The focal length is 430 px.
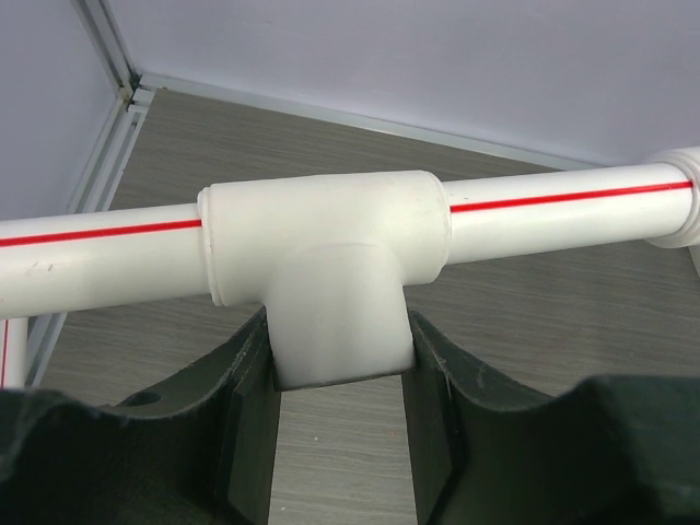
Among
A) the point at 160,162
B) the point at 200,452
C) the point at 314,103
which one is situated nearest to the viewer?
the point at 200,452

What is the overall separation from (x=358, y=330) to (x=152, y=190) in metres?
0.515

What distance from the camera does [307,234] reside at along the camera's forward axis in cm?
11.5

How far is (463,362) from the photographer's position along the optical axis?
0.310 feet

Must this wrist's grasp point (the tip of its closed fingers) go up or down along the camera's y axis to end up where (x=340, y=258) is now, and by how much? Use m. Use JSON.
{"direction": "up", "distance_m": 0.020}

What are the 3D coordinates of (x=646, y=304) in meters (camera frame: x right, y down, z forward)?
(0.406, 0.054, 0.583)

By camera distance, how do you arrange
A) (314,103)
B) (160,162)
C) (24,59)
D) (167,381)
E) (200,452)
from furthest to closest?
(314,103), (160,162), (24,59), (167,381), (200,452)

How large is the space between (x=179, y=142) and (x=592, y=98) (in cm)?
55.0

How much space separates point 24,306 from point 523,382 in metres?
0.517

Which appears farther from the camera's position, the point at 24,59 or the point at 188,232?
the point at 24,59

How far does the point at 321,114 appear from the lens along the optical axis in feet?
2.062

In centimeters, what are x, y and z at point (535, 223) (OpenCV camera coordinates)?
(5.5, -1.2, 12.7)

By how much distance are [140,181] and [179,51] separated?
18.5 centimetres

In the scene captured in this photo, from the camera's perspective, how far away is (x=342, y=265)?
11.4 cm

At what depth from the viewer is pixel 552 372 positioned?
52.6cm

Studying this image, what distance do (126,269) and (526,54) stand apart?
1.779 ft

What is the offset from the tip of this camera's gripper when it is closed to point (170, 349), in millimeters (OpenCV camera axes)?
(-197, 75, 324)

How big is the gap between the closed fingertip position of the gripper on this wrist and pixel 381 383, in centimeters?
36.5

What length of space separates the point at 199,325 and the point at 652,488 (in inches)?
19.64

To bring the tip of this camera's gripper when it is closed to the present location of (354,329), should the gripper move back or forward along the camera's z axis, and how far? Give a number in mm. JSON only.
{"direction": "back", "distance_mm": 39}

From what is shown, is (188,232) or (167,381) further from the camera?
(188,232)

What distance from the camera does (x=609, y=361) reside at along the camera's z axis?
54.2 cm

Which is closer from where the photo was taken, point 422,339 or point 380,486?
point 422,339

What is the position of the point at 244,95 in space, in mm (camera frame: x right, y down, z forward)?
(-155, -246, 621)

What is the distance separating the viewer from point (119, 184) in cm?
54.1

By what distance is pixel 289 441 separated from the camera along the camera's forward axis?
0.456 metres

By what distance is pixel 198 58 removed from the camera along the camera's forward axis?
1.899 feet
